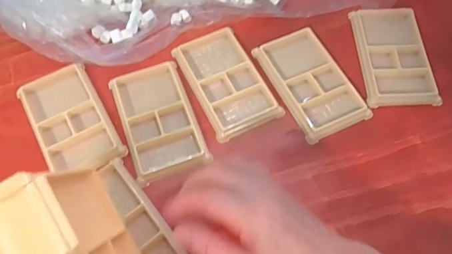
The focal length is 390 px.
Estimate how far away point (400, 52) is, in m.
0.454
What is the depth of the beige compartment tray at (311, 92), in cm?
44.9
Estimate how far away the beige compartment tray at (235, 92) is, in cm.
45.3
